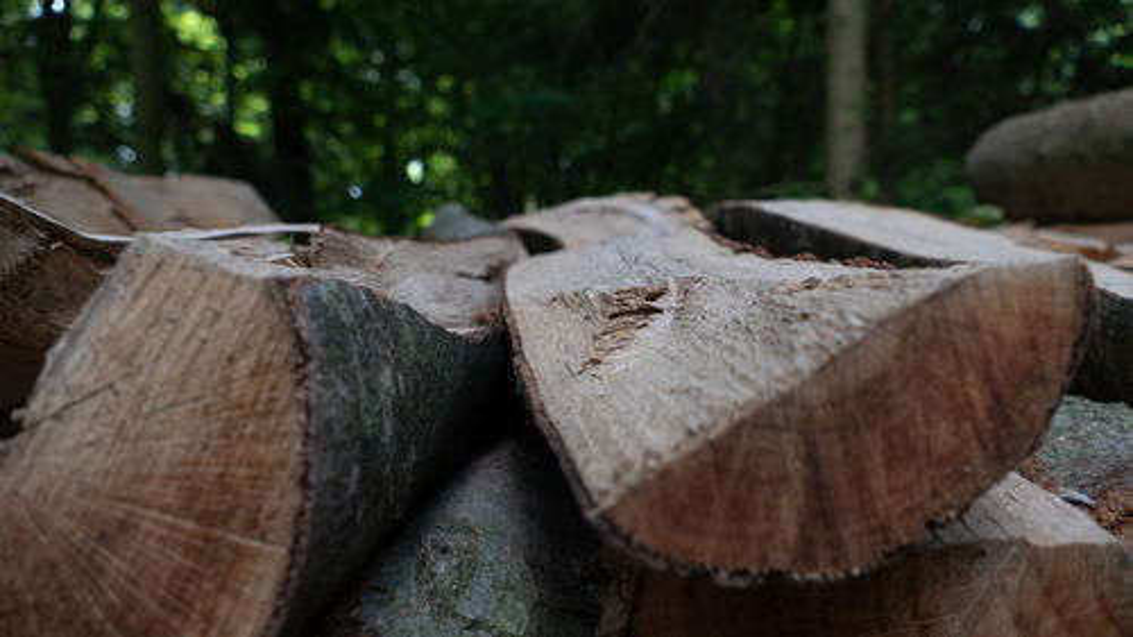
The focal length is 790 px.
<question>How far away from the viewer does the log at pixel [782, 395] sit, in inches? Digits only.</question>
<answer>13.3</answer>
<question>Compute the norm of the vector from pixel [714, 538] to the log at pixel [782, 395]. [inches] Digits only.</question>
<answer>2.6</answer>
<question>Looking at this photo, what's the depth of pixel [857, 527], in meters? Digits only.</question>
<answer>0.346</answer>
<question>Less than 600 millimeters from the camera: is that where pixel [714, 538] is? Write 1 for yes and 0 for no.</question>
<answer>1</answer>
